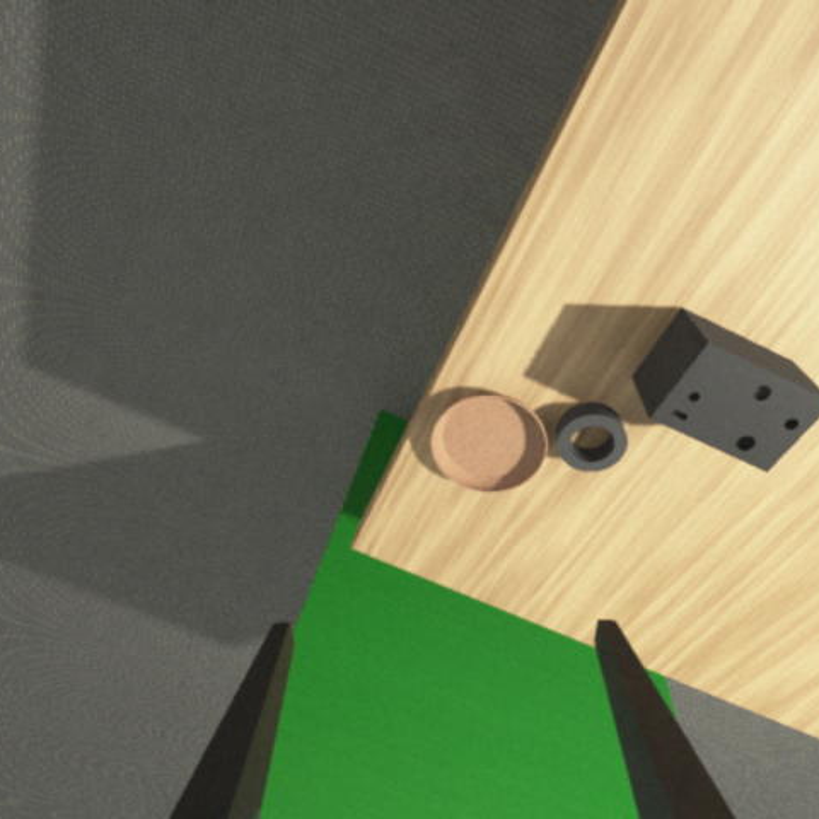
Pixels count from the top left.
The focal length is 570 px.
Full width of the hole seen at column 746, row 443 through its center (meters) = 0.011
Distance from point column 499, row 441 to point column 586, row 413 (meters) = 0.072
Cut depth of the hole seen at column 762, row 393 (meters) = 0.004
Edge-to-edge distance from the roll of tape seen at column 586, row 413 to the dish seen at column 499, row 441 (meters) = 0.007
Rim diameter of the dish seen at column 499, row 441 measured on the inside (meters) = 0.086
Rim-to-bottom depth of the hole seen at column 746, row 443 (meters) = 0.006
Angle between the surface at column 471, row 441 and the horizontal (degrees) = 0
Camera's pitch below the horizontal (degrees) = 59
